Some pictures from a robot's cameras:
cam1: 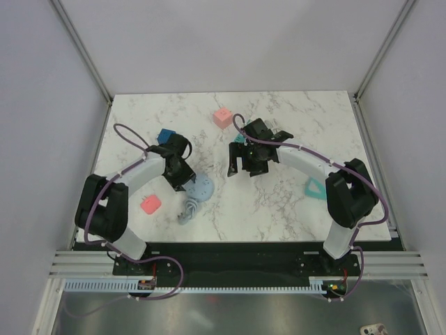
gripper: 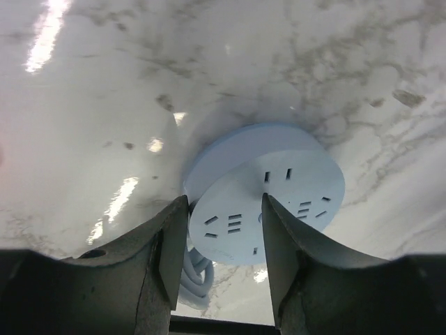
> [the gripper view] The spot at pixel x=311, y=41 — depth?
The spot at pixel x=311, y=41 appears at a camera distance of 13.5 cm.
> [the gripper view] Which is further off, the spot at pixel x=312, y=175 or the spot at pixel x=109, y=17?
Of the spot at pixel x=312, y=175 and the spot at pixel x=109, y=17, the camera is farther from the spot at pixel x=312, y=175.
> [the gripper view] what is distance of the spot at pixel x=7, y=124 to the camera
The spot at pixel x=7, y=124 is at a depth of 13.1 cm.
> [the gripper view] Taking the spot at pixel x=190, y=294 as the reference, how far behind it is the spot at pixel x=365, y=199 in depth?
Seen from the camera, the spot at pixel x=365, y=199 lies further off than the spot at pixel x=190, y=294 by about 5.7 cm.
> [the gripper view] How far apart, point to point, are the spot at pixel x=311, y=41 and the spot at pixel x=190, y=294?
From the spot at pixel x=311, y=41 to the spot at pixel x=190, y=294 it is 16.1 cm.
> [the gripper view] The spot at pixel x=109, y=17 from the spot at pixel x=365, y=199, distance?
The straight-line distance between the spot at pixel x=109, y=17 and the spot at pixel x=365, y=199 is 22.0 cm.
